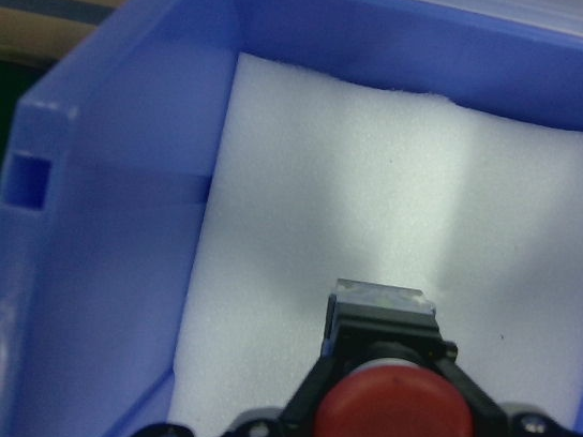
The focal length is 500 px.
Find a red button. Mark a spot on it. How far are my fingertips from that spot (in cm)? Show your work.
Where the fingertips would meet: at (381, 380), depth ≈ 16.0 cm
Red button: at (387, 410), depth ≈ 11.4 cm
Ahead = object depth − fingertip depth = 11.4 − 16.0 = -4.6 cm
Right of the fingertips ≈ -0.2 cm
Down from the fingertips ≈ -1.0 cm
Straight-line distance = √(ahead² + right² + down²) = √((-4.6)² + (-0.2)² + (-1.0)²) = 4.7 cm
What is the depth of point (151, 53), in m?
0.13
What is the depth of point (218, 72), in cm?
18.5
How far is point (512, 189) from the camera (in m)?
0.21
